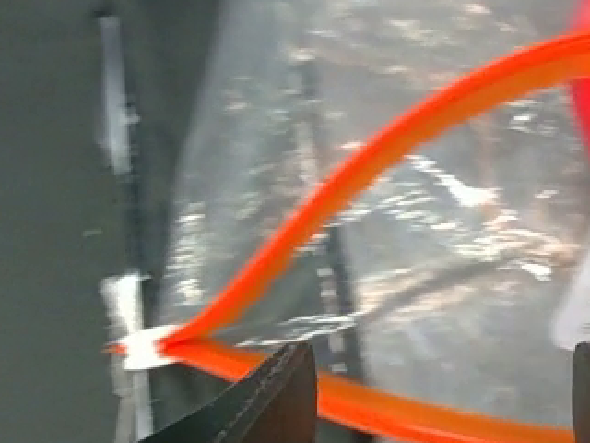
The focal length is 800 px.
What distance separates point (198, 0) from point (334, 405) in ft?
0.48

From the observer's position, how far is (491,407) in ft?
0.70

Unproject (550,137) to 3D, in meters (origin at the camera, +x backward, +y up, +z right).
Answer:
(-0.232, 0.025, 0.077)

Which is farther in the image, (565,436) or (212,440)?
(565,436)

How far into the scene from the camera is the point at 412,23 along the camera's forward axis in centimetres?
25.9

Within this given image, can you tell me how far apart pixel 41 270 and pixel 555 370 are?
163mm

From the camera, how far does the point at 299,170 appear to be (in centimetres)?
25.4

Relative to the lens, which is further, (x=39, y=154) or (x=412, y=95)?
(x=39, y=154)

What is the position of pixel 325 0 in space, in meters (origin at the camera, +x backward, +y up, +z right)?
(-0.271, 0.073, 0.012)

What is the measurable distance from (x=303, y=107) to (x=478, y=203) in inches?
2.58

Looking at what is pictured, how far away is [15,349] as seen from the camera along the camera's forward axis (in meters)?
0.26

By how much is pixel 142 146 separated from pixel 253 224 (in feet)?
0.16

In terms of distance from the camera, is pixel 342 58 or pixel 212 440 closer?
pixel 212 440

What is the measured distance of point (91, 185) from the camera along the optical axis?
0.27m

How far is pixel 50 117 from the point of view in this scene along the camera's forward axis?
11.33 inches

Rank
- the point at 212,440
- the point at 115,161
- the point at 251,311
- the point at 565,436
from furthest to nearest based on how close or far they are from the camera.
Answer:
the point at 115,161, the point at 251,311, the point at 565,436, the point at 212,440

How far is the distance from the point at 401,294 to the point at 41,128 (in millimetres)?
136

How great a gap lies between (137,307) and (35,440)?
0.05m

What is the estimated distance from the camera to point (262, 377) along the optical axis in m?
0.12

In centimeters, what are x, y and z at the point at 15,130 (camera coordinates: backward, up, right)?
(-29.1, 3.0, -9.0)

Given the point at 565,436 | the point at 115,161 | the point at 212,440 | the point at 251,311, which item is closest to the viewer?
the point at 212,440

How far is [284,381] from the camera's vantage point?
122 millimetres

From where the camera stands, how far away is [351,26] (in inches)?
10.44
